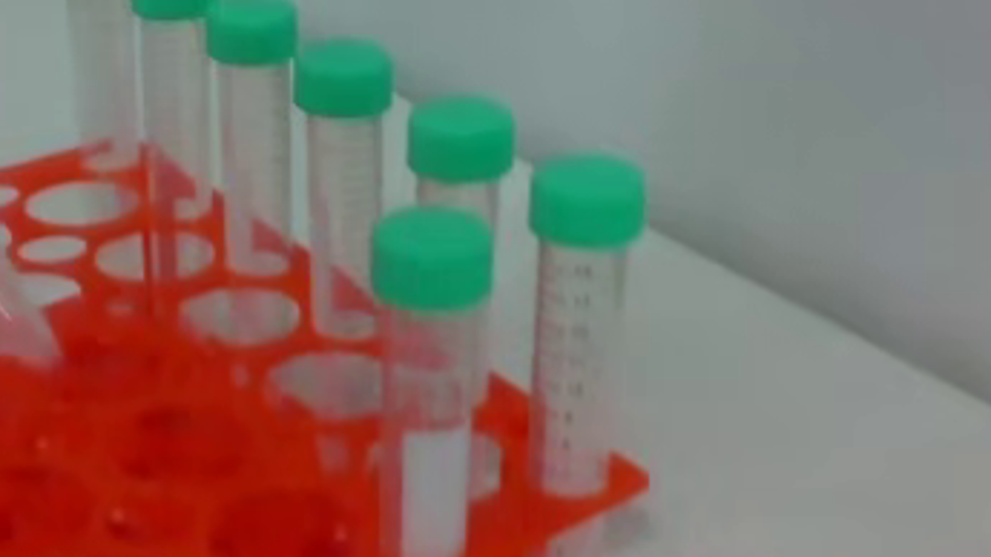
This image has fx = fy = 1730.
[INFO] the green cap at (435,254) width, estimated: 2.0 centimetres
